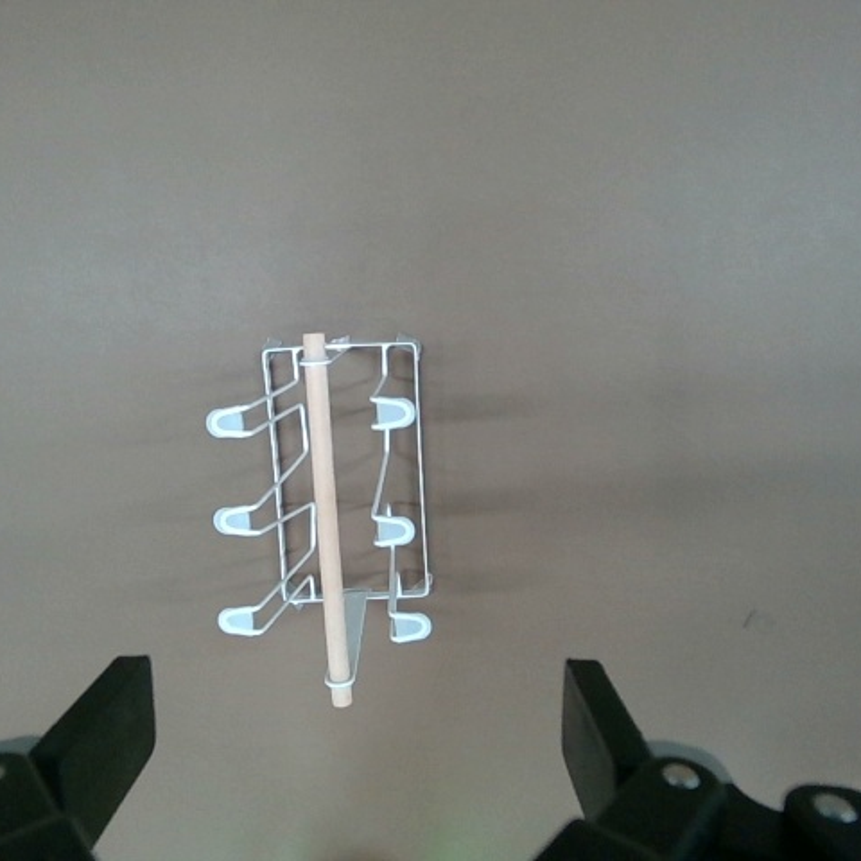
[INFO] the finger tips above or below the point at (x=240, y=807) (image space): above
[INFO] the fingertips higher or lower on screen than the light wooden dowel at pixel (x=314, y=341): lower
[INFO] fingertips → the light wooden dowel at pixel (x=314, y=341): 29.1cm
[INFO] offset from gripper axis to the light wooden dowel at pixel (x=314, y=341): 4.4cm to the left, 9.8cm up
